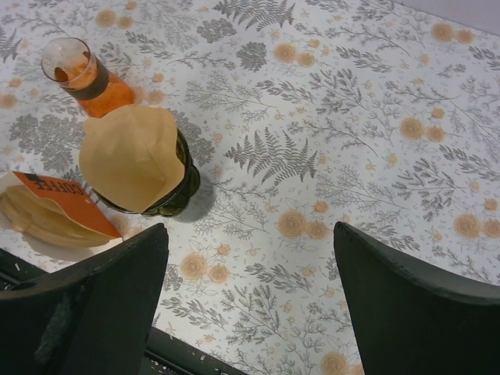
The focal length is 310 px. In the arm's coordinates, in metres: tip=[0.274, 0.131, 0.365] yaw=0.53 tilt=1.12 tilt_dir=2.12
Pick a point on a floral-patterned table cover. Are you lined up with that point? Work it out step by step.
Floral-patterned table cover: at (323, 112)
Going straight down, the gripper lands at: (264, 258)
Offset right in the picture: about 0.108 m
Offset up in the picture: about 0.247 m
Picture right, in the arm's axes = (cos(yaw), sin(yaw)) = (cos(0.53), sin(0.53)) = (0.863, 0.506)
Picture up, in the arm's axes = (-sin(yaw), cos(yaw)) = (-0.506, 0.863)
Move = offset right * picture right + offset up * picture up = 0.108 * (0.863, 0.506) + 0.247 * (-0.506, 0.863) = (-0.032, 0.268) m
New position = tip + move = (0.274, 0.131) + (-0.032, 0.268) = (0.242, 0.399) m
Length of the move = sqrt((-0.032)^2 + 0.268^2) = 0.270 m
Lined up (within 0.02 m)? 0.270 >= 0.02, so no
